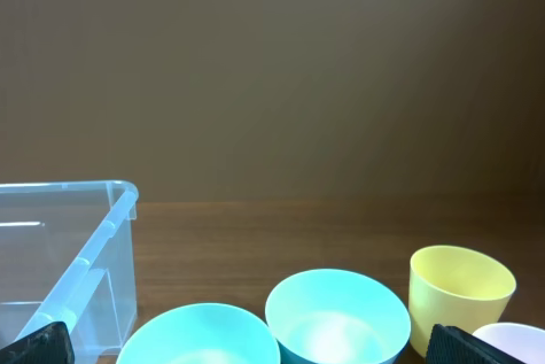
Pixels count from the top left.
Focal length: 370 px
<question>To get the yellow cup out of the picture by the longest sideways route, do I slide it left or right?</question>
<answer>Left</answer>
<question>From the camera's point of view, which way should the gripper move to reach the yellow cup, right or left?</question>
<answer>Right</answer>
